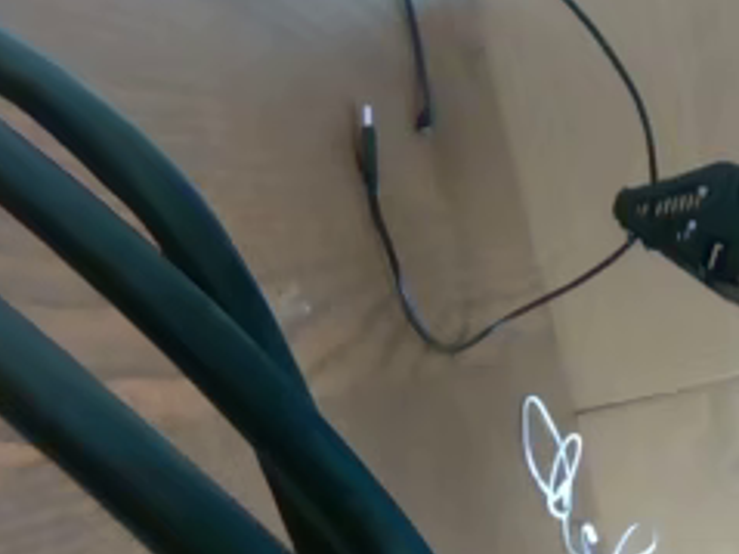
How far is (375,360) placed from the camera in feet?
1.86

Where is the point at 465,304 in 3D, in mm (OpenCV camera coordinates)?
(70, 20, 726)

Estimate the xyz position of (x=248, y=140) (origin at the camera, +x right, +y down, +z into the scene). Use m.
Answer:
(-0.054, -0.063, 0.506)

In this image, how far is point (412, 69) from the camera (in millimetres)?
755

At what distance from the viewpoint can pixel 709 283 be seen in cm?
56.2

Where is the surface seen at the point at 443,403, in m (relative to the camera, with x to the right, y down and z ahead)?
(0.048, 0.080, 0.639)

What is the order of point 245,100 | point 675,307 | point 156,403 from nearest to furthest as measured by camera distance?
point 156,403 < point 245,100 < point 675,307

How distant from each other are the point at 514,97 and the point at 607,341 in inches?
9.64

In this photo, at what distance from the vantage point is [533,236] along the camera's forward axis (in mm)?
941

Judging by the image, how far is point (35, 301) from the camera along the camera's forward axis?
35.1cm

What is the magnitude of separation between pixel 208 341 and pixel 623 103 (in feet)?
2.88

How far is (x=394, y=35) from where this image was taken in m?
0.74

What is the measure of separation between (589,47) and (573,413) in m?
0.34

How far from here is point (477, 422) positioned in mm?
682

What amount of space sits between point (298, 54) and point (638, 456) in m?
0.51

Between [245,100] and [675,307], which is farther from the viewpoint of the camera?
[675,307]

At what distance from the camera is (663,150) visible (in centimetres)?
89.0

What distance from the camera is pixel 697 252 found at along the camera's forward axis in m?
0.56

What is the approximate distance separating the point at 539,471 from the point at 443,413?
0.18 metres

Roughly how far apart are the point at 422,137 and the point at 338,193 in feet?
0.57

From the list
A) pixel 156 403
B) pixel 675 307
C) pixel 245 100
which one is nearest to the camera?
pixel 156 403
